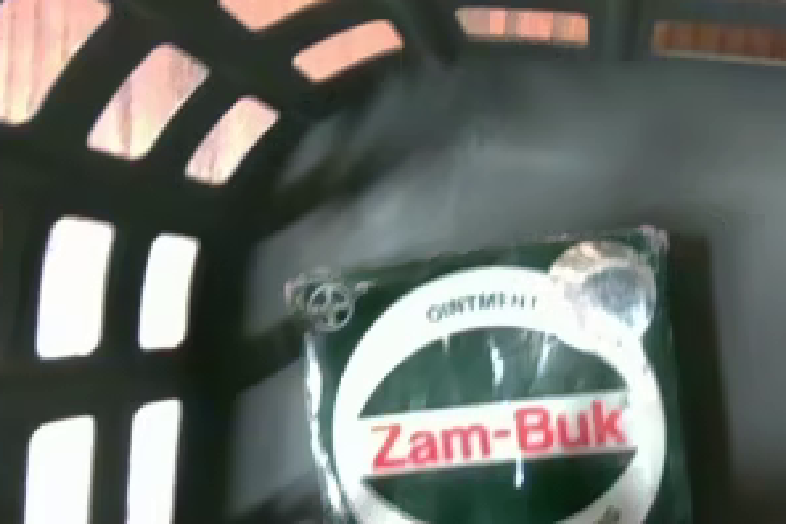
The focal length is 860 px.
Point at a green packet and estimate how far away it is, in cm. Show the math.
Position in the image: (490, 355)
Opposite edges: (317, 455), (679, 412)
Span in the image = √((679 − 317)² + (455 − 412)²) = 365 px
True span ≈ 6.2 cm
Depth = focal length × true span ÷ span in the image = 860 × 6.2 ÷ 365 = 14.6 cm
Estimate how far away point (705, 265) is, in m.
0.16
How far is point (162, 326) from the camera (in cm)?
14.7
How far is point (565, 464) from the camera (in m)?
0.14
